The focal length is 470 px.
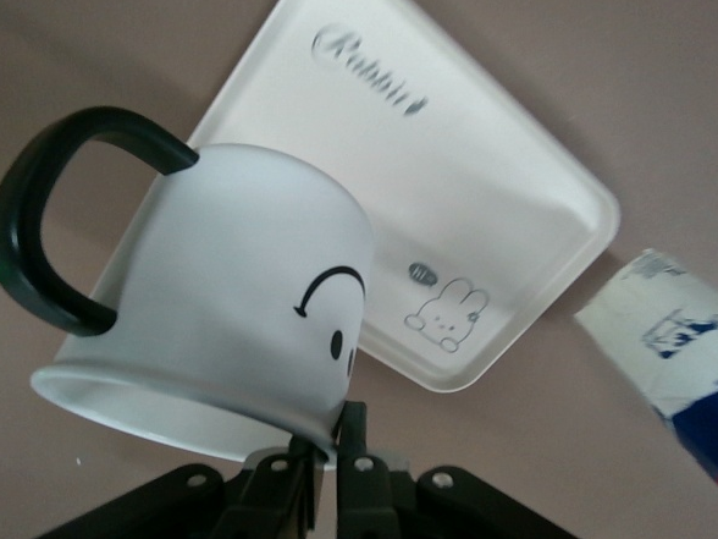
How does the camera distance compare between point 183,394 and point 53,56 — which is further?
point 53,56

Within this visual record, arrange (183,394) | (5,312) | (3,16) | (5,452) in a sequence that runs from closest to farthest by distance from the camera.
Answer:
1. (183,394)
2. (3,16)
3. (5,312)
4. (5,452)

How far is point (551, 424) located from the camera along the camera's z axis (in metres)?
0.47

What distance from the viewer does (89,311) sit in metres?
0.11

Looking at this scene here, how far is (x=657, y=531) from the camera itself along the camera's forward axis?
1.807 ft

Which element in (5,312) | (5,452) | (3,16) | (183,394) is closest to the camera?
(183,394)

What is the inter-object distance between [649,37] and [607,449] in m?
0.39

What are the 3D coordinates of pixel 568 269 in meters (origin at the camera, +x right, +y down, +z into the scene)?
(0.175, 0.000, 0.393)

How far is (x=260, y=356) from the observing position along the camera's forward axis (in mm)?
117

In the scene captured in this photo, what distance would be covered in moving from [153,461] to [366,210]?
0.30m

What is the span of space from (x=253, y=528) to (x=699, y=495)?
2.092ft

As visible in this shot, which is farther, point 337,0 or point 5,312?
point 5,312

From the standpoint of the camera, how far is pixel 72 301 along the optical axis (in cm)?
10.4

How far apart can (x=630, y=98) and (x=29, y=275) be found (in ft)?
1.28

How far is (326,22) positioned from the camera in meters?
0.30

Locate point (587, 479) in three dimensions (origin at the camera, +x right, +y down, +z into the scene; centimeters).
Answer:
(24.6, 22.6, 50.4)

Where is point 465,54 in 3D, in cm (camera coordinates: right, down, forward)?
(7.4, -14.8, 32.3)

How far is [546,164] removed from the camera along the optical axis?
35.9 centimetres

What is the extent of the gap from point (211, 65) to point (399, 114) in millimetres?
131

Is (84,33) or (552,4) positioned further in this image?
(552,4)

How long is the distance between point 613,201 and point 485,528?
1.133ft

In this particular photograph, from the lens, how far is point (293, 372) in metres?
0.12

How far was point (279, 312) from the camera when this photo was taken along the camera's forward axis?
0.410ft
